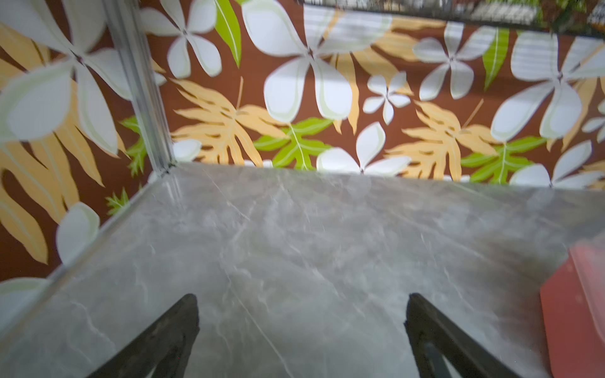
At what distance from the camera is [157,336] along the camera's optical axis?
0.069 m

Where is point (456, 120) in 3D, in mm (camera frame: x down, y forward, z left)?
(-137, 472, -345)

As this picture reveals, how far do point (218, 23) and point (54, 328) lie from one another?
1.471 feet

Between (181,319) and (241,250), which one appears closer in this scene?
(181,319)

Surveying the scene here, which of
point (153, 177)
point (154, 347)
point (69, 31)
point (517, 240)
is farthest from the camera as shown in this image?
point (153, 177)

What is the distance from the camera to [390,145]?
0.502 m

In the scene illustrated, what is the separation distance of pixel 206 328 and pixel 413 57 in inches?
20.49

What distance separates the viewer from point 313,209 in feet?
1.241

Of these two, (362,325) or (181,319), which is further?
(362,325)

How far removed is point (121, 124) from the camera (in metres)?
0.387

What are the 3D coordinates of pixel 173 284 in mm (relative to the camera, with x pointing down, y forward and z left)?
(107, 248, 150)

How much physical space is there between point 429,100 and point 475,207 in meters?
0.224

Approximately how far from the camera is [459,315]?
245 millimetres

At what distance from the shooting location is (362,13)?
37.3 centimetres

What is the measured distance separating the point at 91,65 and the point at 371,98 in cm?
48.6

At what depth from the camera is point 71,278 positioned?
0.801 ft

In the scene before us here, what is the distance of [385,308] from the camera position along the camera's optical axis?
24.5cm
